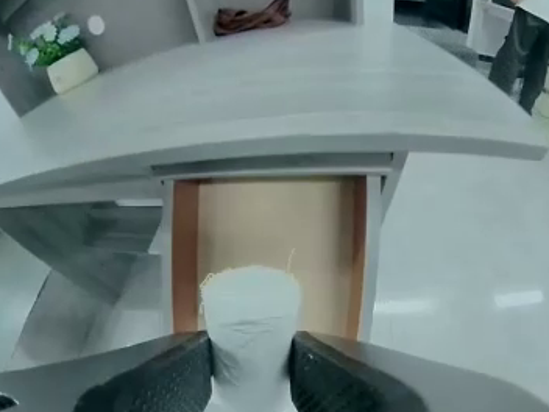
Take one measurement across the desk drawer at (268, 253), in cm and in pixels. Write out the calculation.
Actual size ≈ 19.7 cm
Edge pixels: (170, 250), (376, 257)
Size in the image = √((376 - 170)² + (257 - 250)²) = 206 px
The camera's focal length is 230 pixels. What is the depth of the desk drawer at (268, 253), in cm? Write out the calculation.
Depth = focal length · actual size / size in the image = 230 · 19.7 / 206 = 22.0 cm
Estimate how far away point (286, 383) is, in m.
0.104
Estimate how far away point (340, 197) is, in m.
0.225
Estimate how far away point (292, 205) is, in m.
0.239
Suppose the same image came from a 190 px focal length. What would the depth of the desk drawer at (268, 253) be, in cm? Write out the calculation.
Depth = focal length · actual size / size in the image = 190 · 19.7 / 206 = 18.2 cm
